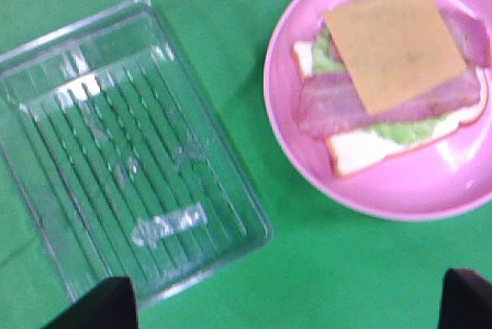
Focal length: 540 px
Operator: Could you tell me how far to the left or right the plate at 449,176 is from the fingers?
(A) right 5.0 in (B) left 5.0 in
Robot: (A)
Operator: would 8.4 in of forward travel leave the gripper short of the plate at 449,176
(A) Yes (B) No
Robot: (A)
